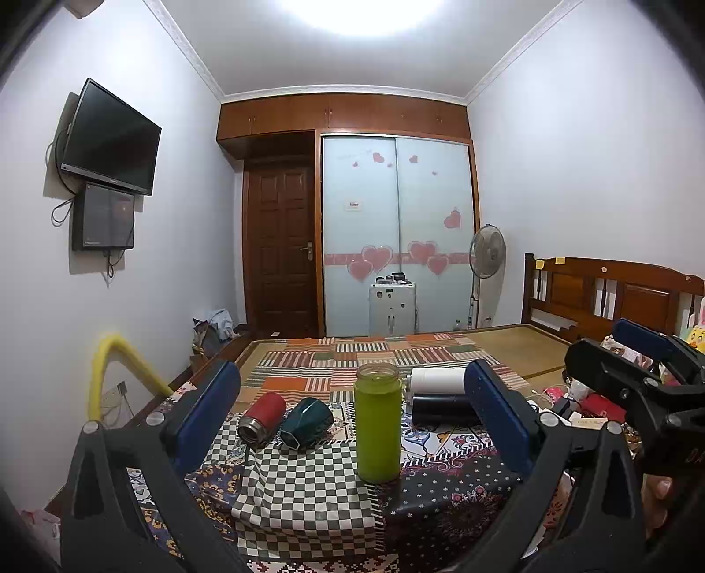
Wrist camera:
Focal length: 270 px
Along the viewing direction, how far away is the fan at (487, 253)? 194 centimetres
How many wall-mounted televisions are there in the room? There is one television on the wall.
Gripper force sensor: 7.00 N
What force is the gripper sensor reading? 7.00 N
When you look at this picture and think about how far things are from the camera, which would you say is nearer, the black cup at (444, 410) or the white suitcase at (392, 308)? the black cup
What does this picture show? A bedroom seen past dark gripper jaws, with several cups and bottles on patterned cloths in front and a wardrobe, a door and a wall-mounted screen behind.
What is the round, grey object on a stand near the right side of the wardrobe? An electric fan
